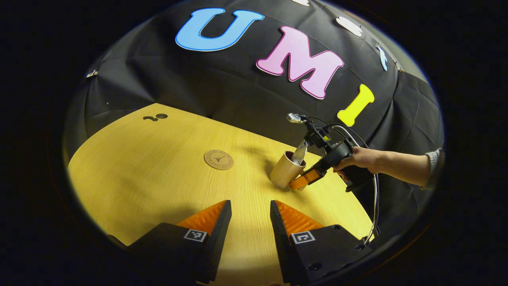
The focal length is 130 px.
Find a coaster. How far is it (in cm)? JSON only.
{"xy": [218, 159], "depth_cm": 37.1}
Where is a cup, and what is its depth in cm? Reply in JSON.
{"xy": [285, 173], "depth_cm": 35.0}
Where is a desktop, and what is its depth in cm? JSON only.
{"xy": [158, 174], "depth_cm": 21.2}
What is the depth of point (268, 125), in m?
0.630
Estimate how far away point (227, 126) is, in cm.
60.5
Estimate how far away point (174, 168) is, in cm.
25.3
